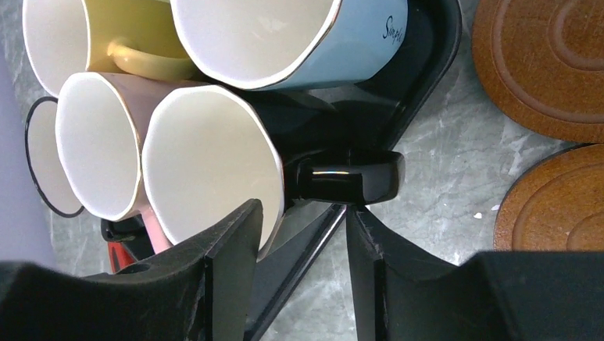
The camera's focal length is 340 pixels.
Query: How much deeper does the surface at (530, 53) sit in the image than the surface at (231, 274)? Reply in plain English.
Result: Estimated 66 millimetres.
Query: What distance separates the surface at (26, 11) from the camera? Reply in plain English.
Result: It's about 227 millimetres away.
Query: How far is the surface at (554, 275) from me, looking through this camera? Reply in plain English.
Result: The surface at (554, 275) sits about 32 millimetres away.
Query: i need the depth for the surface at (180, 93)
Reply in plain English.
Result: It's roughly 145 millimetres from the lens.
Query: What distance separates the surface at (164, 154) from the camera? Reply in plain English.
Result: 166 millimetres.
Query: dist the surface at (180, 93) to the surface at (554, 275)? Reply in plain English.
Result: About 143 millimetres, straight-line.
